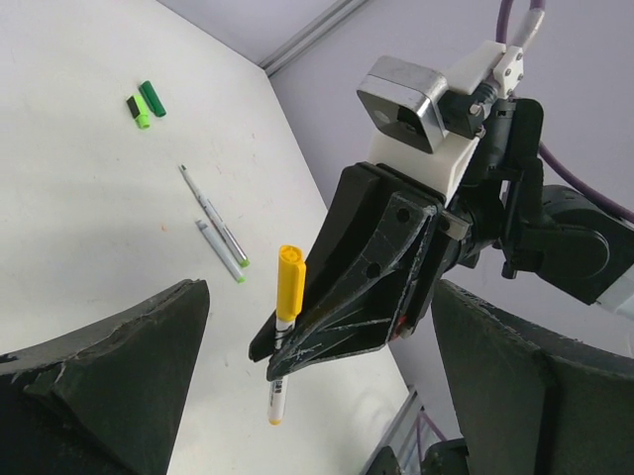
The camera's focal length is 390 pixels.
[request] Measure the gap from the fingertips to the small yellow pen cap. (Unit: metres)
[reply] 0.034 m
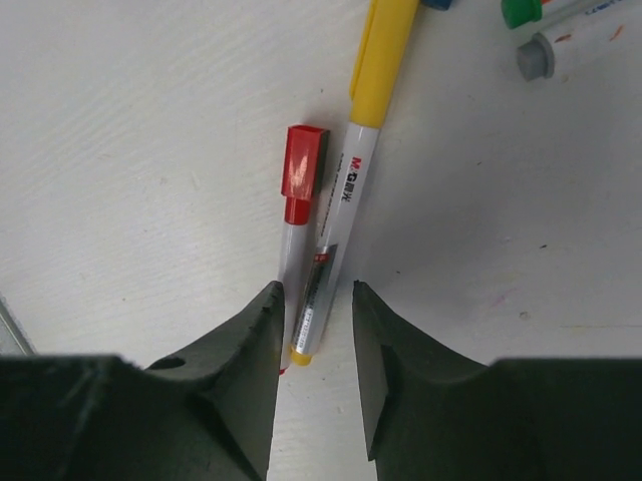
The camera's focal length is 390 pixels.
[request] Measure the gap from the fingertips to the yellow pen cap at <388, 22>. (Unit: metres)
[reply] 0.092 m
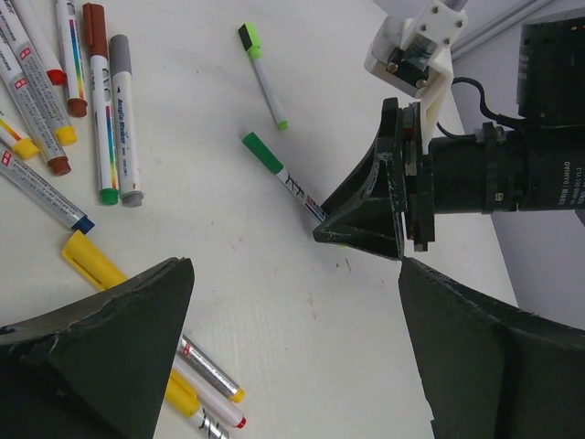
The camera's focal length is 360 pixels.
[request] Measure the gap from the fingertips to the green cap at <250, 141>. (Unit: metres)
[reply] 0.179 m
